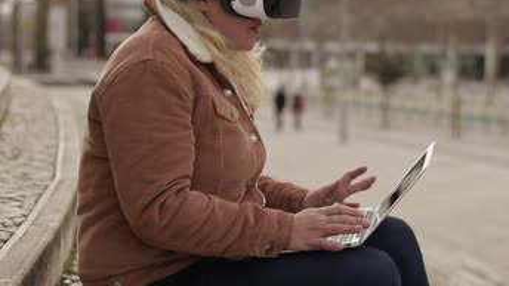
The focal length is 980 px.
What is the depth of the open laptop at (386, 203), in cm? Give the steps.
Endpoints: (336, 241), (434, 146)
True span ≈ 36.9 cm
Span in the image = √((434 - 336)² + (241 - 146)²) = 136 px
Distance from the camera = focal length · true span / span in the image = 980 · 36.9 / 136 = 265.9 cm
